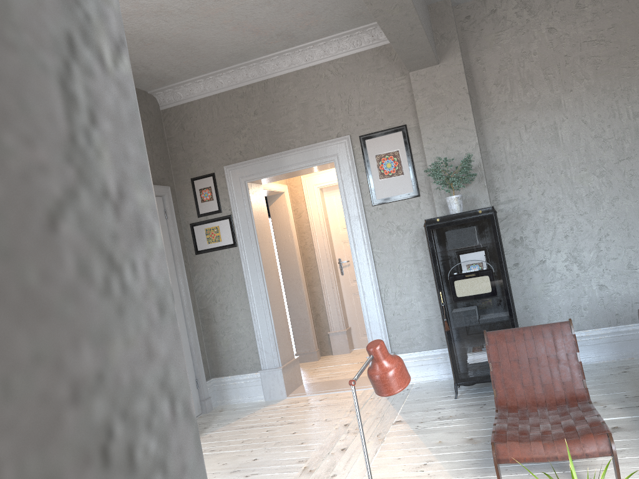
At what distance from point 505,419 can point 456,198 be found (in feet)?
6.69

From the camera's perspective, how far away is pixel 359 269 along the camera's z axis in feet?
17.2

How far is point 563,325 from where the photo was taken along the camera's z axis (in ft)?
10.4

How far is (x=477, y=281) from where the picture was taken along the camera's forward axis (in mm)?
4370

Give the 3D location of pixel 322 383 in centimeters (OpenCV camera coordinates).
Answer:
(-21, 150, 574)

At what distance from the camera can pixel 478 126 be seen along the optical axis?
4.92m

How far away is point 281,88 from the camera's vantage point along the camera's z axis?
17.8 feet

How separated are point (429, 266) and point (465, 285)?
2.37 feet

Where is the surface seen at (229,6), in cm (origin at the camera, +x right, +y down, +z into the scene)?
(-85, -175, 414)

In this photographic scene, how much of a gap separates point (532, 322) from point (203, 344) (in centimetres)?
327

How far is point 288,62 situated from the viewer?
211 inches

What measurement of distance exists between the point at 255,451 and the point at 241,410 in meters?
1.28

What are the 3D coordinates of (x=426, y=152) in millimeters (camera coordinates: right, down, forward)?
(730, -765, 4855)

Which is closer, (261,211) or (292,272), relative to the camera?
(261,211)

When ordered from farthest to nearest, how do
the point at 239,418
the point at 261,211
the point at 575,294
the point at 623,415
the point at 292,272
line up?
1. the point at 292,272
2. the point at 261,211
3. the point at 239,418
4. the point at 575,294
5. the point at 623,415

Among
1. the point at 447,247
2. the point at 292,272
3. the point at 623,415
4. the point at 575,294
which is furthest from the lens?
the point at 292,272

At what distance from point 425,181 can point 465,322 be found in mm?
1383

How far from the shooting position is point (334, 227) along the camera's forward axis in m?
7.39

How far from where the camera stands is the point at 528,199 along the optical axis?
190 inches

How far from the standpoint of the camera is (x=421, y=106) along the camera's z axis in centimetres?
485

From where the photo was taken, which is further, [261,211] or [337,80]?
[261,211]

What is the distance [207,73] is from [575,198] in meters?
3.63
